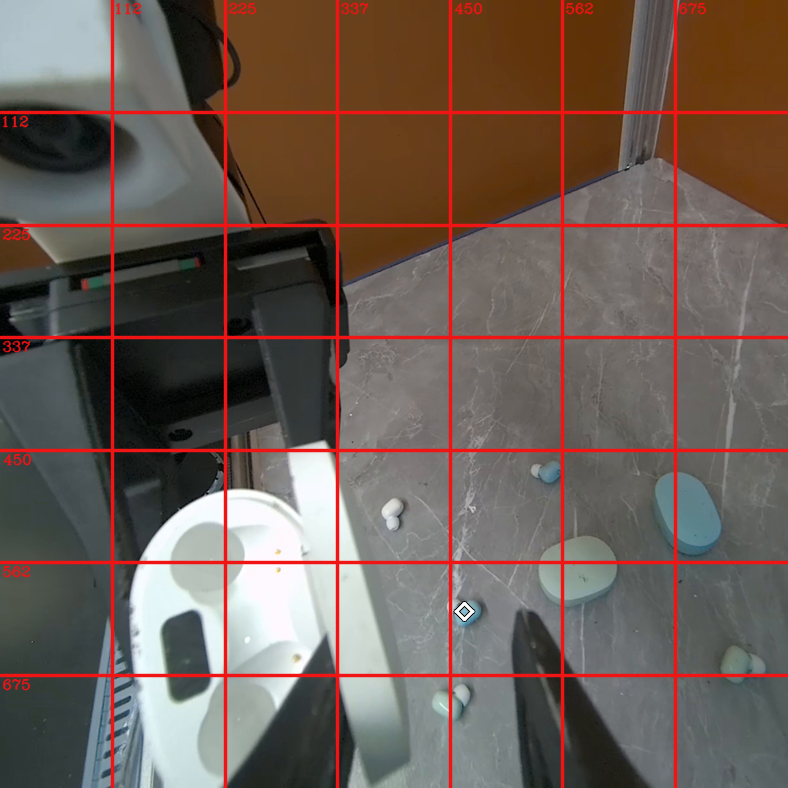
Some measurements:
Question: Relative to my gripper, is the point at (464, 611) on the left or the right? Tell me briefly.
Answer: To bring the tool in line with the point at (464, 611), nudge it right.

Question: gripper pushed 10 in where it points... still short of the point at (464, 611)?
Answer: No

